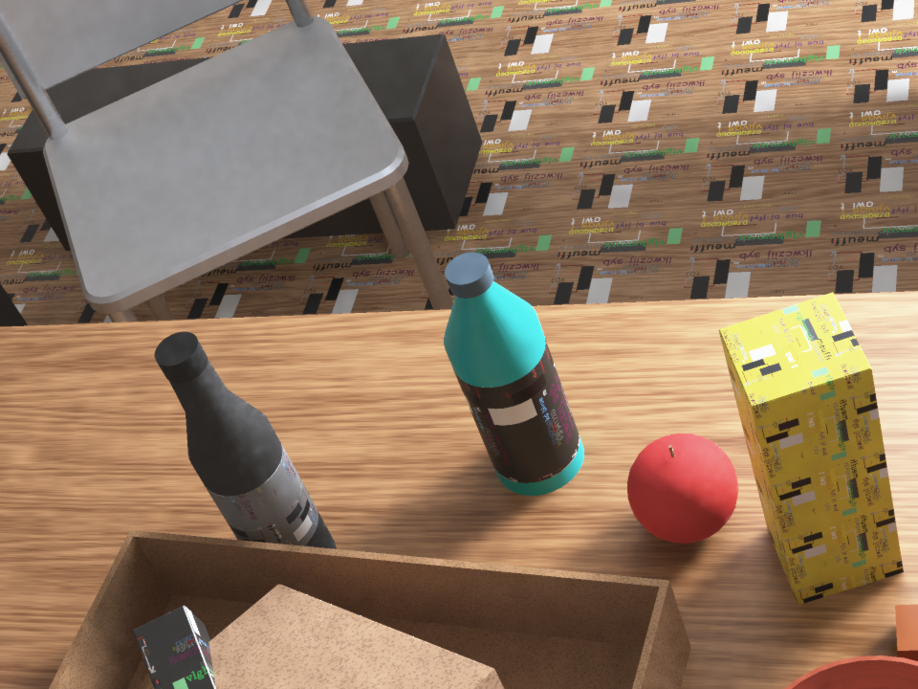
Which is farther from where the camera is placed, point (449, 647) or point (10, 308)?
point (10, 308)

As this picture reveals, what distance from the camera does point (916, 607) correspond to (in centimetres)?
104.0

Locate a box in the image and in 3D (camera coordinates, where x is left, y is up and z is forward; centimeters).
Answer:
[815, 446], at (-21.0, -6.0, 98.4)

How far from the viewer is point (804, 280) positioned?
239.0cm

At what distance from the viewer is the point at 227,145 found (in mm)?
2207

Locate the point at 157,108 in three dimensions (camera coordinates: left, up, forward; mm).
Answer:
(418, 327, 2315)

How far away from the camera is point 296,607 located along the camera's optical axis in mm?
1102

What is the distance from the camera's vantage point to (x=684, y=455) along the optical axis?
111.1 centimetres

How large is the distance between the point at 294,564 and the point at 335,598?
0.043 m

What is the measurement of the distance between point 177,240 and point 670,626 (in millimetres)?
1198

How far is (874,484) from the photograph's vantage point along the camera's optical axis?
3.337 ft

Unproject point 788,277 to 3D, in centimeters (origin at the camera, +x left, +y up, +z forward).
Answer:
(-47.4, 9.7, 240.4)

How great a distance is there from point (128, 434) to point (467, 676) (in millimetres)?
513

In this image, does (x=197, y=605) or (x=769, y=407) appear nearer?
(x=769, y=407)

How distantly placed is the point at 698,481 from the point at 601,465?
0.127 metres

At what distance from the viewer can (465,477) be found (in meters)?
1.244

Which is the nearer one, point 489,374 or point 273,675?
point 273,675

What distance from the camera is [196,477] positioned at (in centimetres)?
132.4
